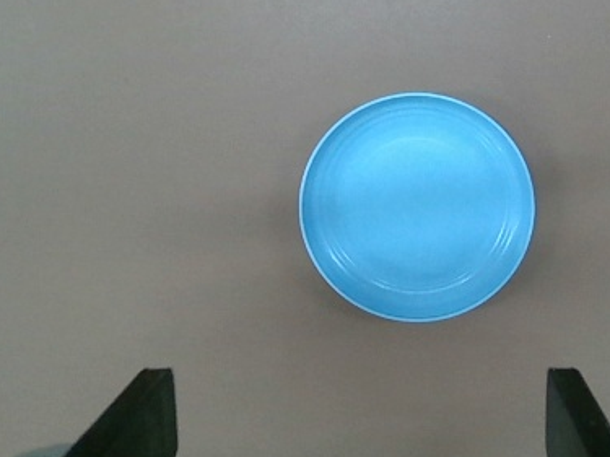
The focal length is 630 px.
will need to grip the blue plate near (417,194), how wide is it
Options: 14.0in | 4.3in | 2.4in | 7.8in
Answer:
7.8in
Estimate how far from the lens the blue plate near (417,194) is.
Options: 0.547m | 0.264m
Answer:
0.547m
